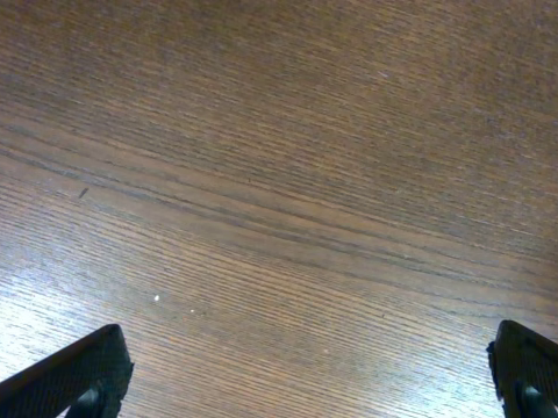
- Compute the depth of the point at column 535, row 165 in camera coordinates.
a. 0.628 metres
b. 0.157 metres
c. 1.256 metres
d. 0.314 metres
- b
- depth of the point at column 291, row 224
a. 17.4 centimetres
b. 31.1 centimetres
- a
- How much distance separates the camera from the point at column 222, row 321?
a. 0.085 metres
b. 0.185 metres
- b
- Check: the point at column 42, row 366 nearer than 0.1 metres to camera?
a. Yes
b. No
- a
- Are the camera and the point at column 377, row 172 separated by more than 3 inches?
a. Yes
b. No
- a
